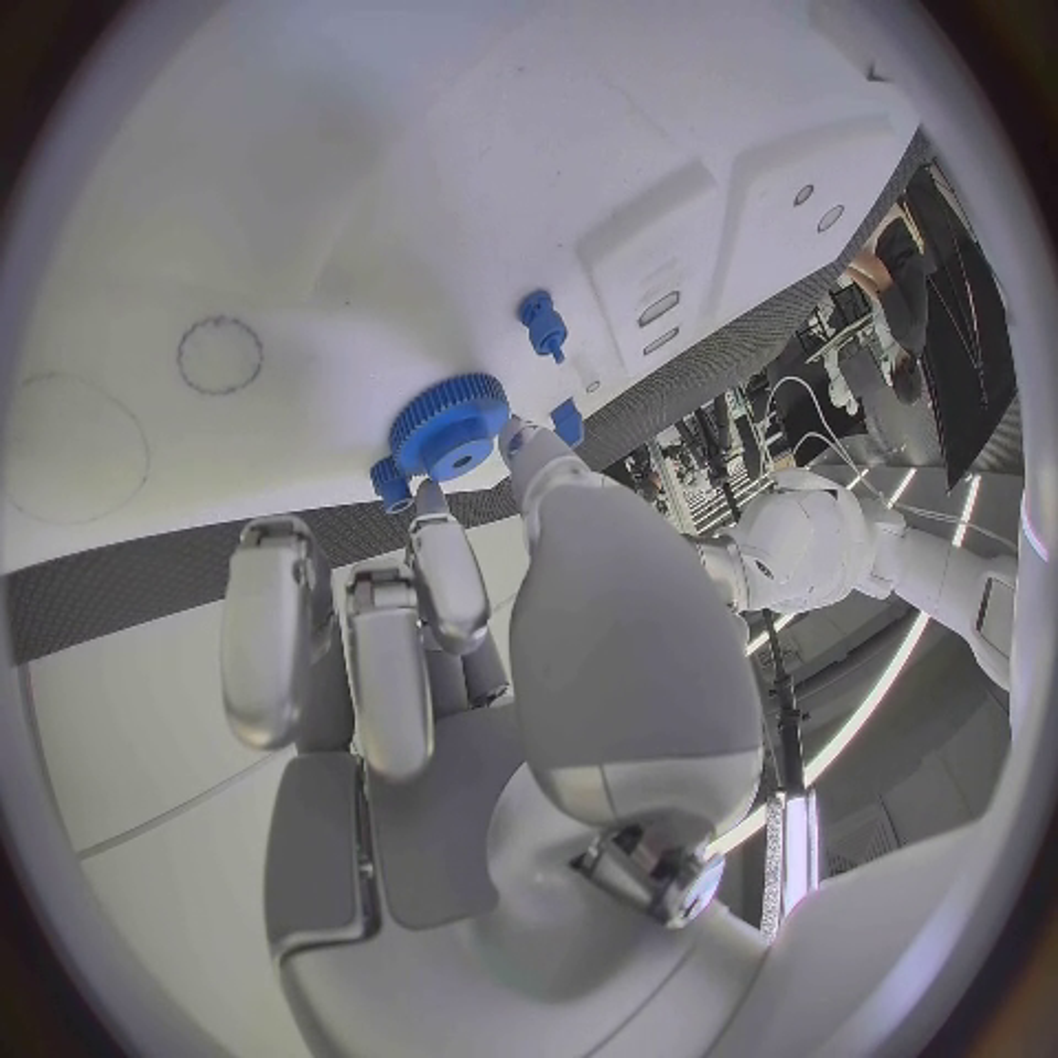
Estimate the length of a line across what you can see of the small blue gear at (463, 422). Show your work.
Actual size ≈ 5.4 cm
Edges: (392, 458), (505, 402)
Size in pixels = √((505 − 392)² + (458 − 402)²) = 126 px
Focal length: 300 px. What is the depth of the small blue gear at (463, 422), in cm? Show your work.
Depth = focal length × actual size ÷ size in pixels = 300 × 5.4 ÷ 126 = 12.9 cm
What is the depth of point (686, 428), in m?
0.657
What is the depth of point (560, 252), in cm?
8.0
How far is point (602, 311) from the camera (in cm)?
11.5
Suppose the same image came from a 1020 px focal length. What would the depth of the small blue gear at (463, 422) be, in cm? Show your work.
Depth = focal length × actual size ÷ size in pixels = 1020 × 5.4 ÷ 126 = 43.7 cm
